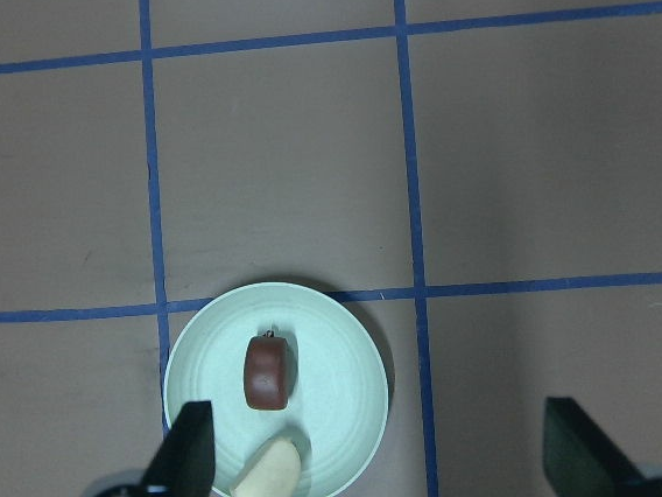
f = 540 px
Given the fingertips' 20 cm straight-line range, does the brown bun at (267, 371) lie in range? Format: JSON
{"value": false}

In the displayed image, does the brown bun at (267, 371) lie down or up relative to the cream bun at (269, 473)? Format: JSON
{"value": "up"}

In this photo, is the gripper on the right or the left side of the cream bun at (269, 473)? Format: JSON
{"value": "right"}

